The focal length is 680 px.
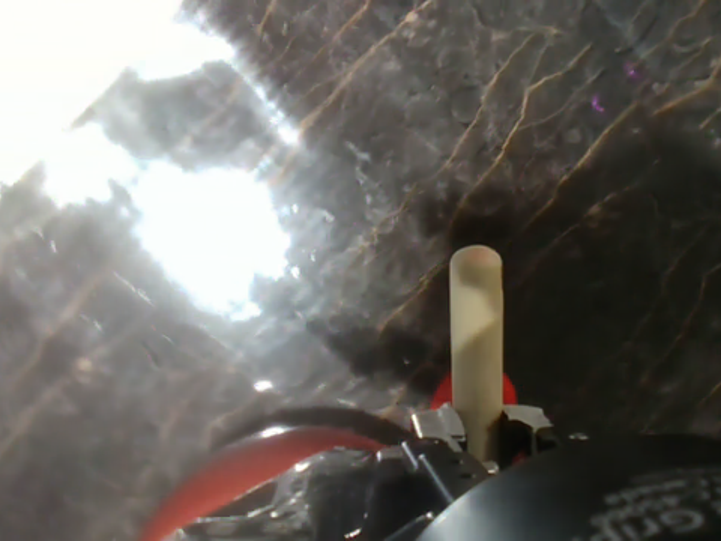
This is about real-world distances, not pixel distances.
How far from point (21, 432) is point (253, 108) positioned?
8.56 inches

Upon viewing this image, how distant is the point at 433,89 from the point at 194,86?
0.424 feet

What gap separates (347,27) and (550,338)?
0.207m

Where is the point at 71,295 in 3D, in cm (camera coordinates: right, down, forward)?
(-15.7, 1.3, 37.0)

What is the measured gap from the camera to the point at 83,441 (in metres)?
0.376

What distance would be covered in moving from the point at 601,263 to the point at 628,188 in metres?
0.045

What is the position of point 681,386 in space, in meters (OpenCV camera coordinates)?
(0.186, 0.068, 0.397)

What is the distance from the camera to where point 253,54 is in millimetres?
367

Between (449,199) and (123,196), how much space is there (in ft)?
0.583

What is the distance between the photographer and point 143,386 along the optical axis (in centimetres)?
37.6

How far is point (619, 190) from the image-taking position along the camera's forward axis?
1.262 ft

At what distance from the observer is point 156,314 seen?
14.71 inches

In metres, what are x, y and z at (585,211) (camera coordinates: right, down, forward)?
(0.127, -0.033, 0.384)

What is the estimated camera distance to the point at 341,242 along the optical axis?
377 mm

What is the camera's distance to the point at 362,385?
1.261 feet

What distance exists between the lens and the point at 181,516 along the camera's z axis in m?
0.298

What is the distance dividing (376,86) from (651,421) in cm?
24.9

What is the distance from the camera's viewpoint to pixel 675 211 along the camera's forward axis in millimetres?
388
